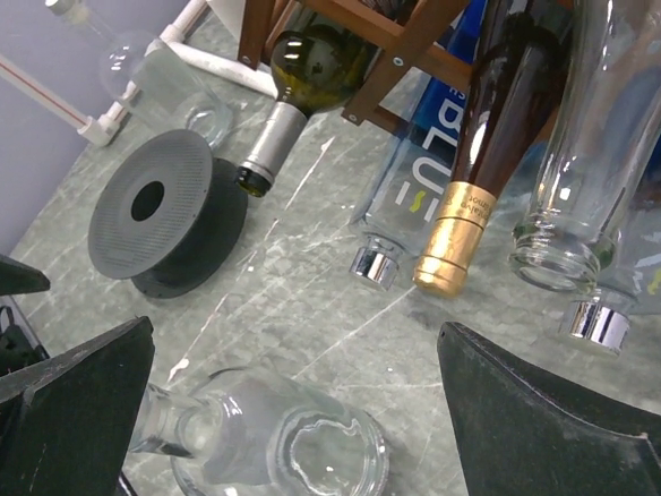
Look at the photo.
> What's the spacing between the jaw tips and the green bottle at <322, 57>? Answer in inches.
10.7 in
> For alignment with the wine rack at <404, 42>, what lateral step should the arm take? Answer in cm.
6.4 cm to the right
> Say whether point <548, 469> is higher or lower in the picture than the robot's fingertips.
Lower
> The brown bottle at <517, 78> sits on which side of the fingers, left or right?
Right
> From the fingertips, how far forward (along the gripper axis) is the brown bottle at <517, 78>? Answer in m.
0.184 m
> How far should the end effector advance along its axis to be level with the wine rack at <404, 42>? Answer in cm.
23.0 cm
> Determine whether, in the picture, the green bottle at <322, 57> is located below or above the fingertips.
Above
